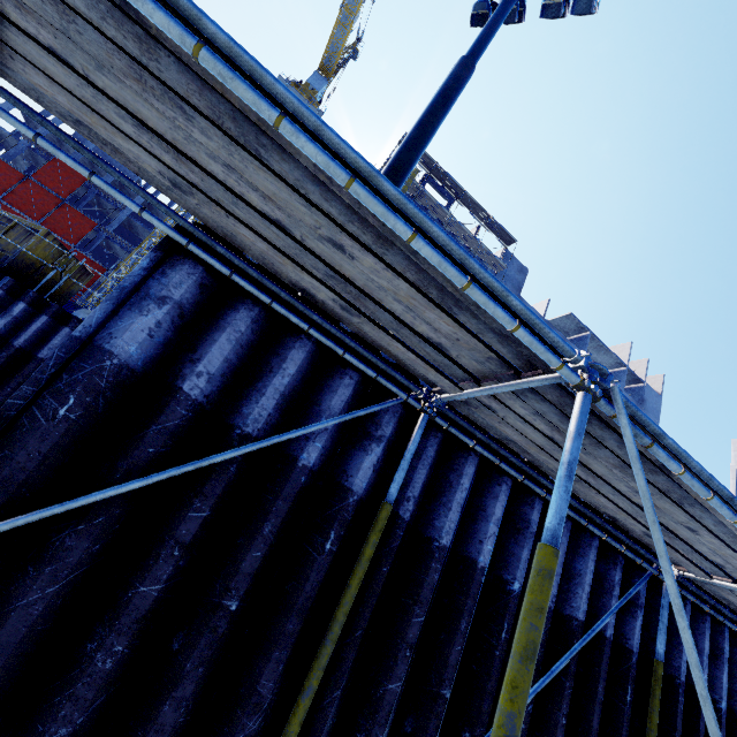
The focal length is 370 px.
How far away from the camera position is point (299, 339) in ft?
10.0

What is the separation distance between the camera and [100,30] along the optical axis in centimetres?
169

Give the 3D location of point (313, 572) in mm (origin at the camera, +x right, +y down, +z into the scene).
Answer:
(-409, 1529, 2756)

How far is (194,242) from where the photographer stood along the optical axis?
288 cm

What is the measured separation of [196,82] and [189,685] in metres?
3.35

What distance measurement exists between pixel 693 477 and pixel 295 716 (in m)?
3.00

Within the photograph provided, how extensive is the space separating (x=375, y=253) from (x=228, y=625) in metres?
2.61

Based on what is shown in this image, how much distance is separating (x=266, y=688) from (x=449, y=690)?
5.19 feet

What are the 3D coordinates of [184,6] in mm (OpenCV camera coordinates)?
(-678, -1336, 1359)

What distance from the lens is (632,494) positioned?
329 centimetres

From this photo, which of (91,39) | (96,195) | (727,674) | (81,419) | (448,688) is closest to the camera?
(91,39)

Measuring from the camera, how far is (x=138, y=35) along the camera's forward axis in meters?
1.60

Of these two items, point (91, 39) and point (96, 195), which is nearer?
point (91, 39)

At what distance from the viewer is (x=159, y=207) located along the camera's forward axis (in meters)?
2.62

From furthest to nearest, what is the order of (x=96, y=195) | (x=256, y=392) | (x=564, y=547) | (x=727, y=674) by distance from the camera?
(x=96, y=195)
(x=727, y=674)
(x=564, y=547)
(x=256, y=392)

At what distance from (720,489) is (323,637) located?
118 inches

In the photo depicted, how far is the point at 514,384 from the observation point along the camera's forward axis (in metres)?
2.54

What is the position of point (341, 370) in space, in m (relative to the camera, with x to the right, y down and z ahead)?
(-0.24, 0.02, 3.22)

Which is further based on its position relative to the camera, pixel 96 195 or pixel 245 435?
pixel 96 195

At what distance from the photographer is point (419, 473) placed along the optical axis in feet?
10.9

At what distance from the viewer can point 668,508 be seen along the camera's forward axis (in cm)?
320

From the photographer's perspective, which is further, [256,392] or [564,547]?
[564,547]

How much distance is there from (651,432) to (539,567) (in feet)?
4.17
